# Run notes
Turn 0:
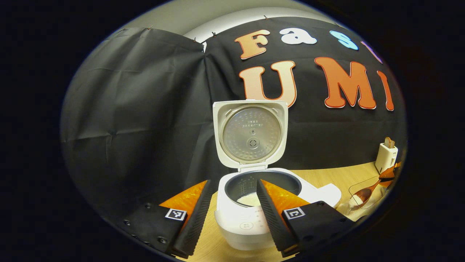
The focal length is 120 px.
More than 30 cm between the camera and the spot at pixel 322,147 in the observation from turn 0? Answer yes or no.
yes
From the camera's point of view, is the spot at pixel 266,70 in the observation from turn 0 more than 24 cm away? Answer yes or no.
yes
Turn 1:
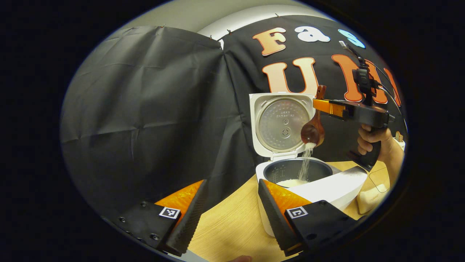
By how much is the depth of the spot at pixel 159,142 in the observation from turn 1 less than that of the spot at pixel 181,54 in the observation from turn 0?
16.5 cm
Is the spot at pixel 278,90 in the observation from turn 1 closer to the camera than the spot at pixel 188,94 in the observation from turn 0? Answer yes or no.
yes
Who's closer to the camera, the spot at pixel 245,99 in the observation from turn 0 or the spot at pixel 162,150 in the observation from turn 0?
the spot at pixel 162,150 in the observation from turn 0
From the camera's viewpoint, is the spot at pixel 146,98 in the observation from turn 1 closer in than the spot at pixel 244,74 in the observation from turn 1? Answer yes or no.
yes
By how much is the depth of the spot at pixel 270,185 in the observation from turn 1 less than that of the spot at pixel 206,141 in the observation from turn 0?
60.9 cm
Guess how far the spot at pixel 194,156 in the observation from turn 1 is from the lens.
60.6 cm
